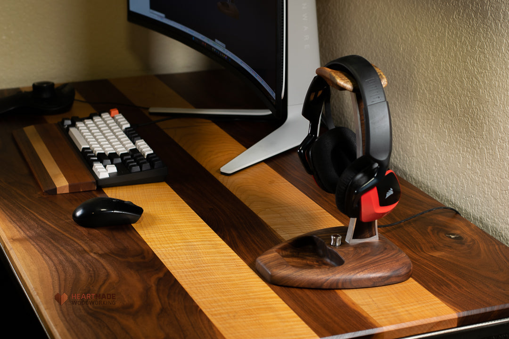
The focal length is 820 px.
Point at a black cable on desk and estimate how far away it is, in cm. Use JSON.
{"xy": [419, 215], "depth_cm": 126.7}
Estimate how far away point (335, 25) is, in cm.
159.8
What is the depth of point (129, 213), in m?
1.192
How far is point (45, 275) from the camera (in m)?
1.081
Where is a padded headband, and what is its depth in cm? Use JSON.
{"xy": [369, 107], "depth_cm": 103.0}
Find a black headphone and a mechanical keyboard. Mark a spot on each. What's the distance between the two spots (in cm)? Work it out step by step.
Black headphone: at (340, 145), depth ≈ 112.7 cm
Mechanical keyboard: at (114, 149), depth ≈ 139.4 cm
Offset across the image ≈ 35.8 cm
Depth offset = 139.4 − 112.7 = 26.7 cm
Straight-line distance = √(offset across the image² + depth offset²) = √(35.8² + 26.7²) = 44.7 cm
